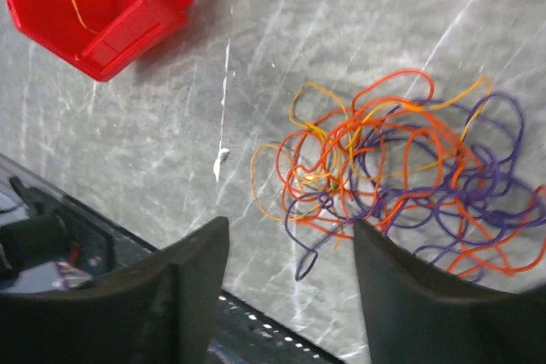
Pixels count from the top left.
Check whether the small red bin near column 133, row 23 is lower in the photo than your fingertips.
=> No.
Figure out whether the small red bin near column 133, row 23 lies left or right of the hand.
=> I'm going with left.
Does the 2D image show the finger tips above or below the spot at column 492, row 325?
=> In the 2D image, the finger tips are above the spot at column 492, row 325.
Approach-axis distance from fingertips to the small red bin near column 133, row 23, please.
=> Still 15.7 centimetres.
